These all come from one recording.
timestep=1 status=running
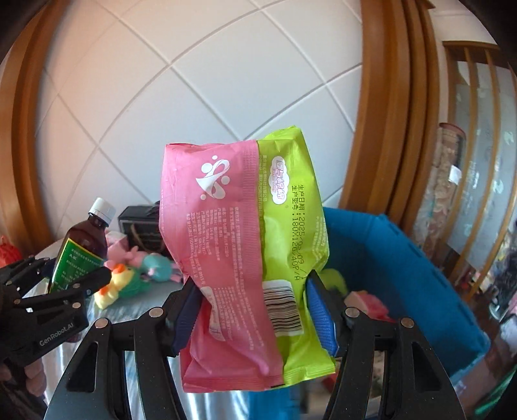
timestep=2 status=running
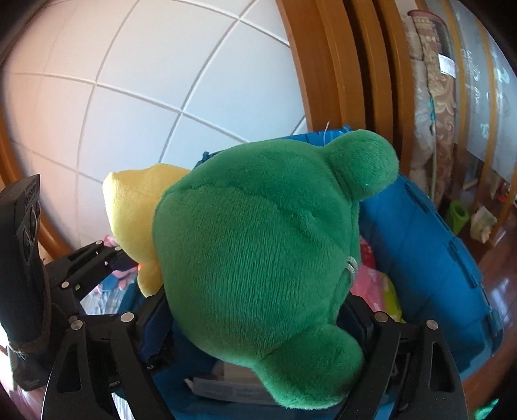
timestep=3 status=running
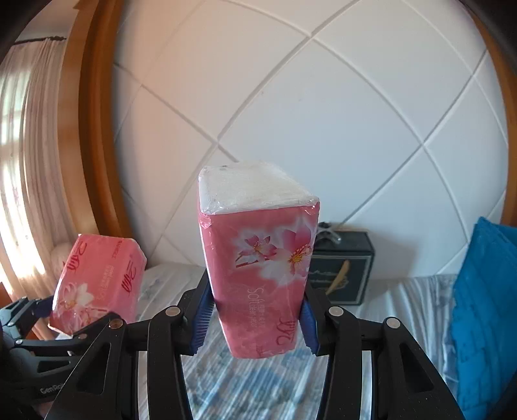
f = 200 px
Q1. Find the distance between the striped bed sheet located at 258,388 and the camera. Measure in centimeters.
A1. 27.9

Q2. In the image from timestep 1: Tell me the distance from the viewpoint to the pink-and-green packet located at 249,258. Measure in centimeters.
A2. 9.4

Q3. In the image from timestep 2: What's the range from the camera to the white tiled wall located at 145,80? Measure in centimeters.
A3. 49.7

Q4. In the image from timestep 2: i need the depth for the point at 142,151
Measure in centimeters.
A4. 63.9

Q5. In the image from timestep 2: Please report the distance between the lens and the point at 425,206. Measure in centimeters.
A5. 18.1

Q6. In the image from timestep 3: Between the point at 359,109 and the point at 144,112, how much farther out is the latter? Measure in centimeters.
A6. 9.0

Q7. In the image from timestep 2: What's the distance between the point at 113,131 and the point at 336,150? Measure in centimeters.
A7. 79.9

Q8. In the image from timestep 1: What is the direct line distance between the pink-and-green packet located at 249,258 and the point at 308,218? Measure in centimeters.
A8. 3.6

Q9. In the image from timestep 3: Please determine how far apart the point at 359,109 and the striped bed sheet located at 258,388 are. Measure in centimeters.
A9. 64.5

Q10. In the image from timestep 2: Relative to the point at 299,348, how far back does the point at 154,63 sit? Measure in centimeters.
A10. 40.8

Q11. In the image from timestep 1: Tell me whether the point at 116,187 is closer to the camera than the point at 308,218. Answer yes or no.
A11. no

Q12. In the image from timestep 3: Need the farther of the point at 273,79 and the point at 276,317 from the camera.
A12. point at 273,79

